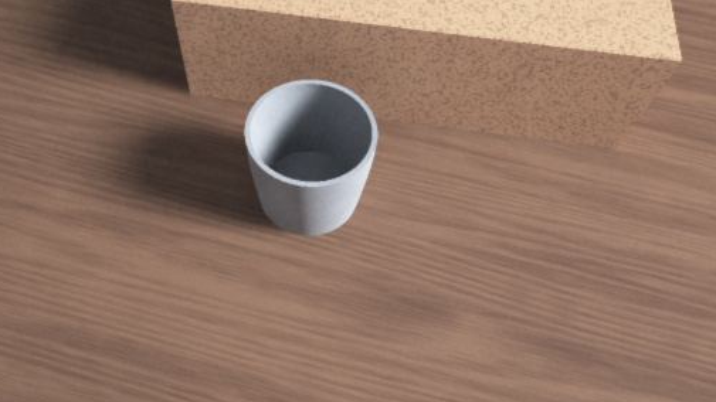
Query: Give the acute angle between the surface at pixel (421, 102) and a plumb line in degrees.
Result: 0 deg.
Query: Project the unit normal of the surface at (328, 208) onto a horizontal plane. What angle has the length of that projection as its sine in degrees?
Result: 85 deg.
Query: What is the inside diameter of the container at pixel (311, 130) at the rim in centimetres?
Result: 4.5 centimeters.
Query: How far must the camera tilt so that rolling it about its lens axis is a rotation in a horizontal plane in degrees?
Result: 32 deg.
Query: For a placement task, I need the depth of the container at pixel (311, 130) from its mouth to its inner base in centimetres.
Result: 4.0 centimeters.
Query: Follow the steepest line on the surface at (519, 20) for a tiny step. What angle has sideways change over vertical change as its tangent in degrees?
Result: 90 deg.
